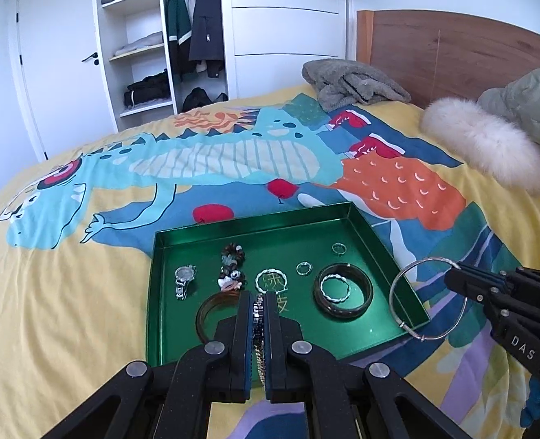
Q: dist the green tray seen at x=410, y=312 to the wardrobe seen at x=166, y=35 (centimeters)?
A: approx. 158.9cm
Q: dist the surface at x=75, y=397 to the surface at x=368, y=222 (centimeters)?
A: approx. 44.8cm
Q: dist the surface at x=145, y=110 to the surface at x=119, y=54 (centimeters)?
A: approx. 44.3cm
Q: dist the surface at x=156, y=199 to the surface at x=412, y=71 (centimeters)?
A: approx. 105.1cm
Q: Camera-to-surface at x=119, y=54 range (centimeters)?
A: approx. 104.9cm
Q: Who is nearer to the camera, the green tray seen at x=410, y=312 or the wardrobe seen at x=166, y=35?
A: the green tray
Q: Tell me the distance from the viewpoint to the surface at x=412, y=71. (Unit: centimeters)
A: approx. 78.2cm
